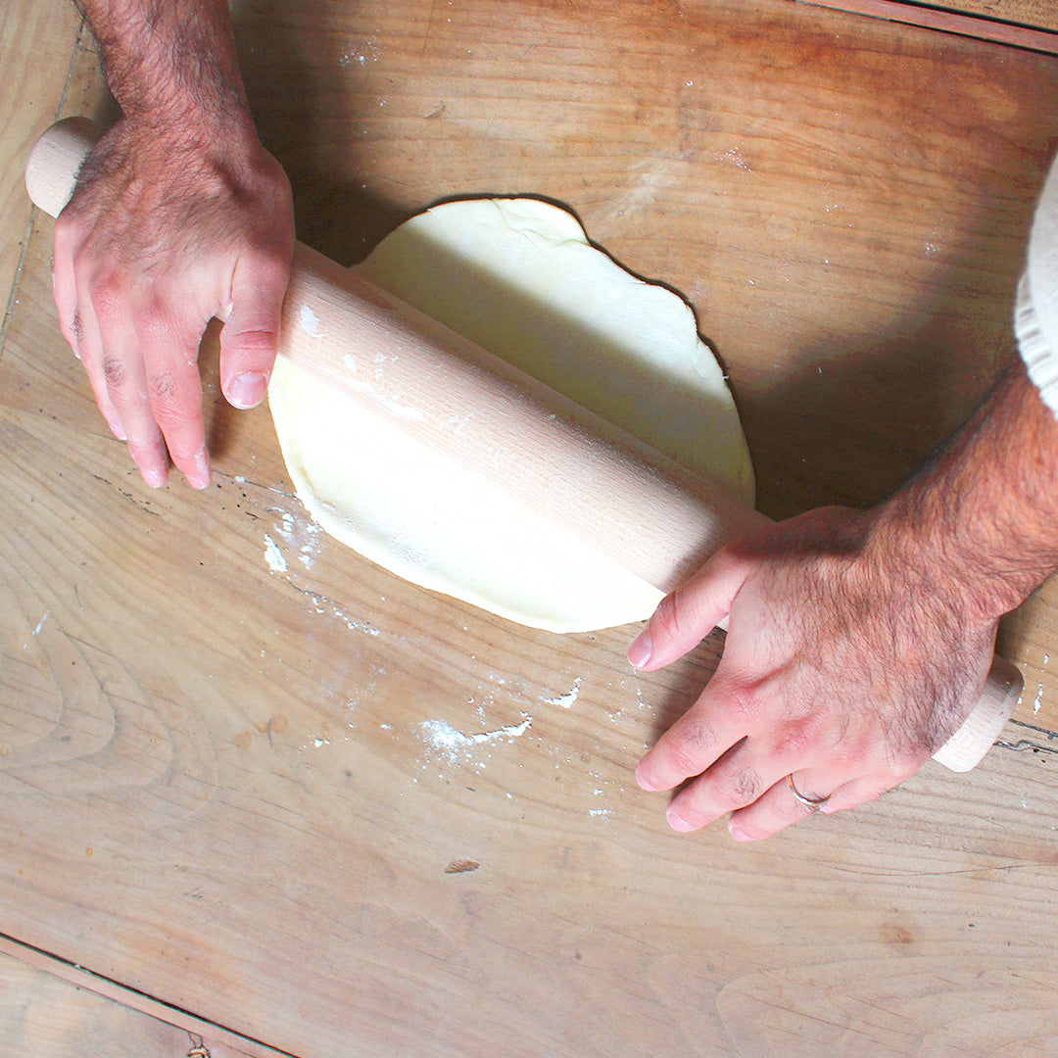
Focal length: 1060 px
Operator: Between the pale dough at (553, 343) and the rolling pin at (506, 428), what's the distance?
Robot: Approx. 79 millimetres
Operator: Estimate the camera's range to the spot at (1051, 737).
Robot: Approx. 486 millimetres
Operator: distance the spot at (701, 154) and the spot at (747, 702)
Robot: Approx. 261 millimetres
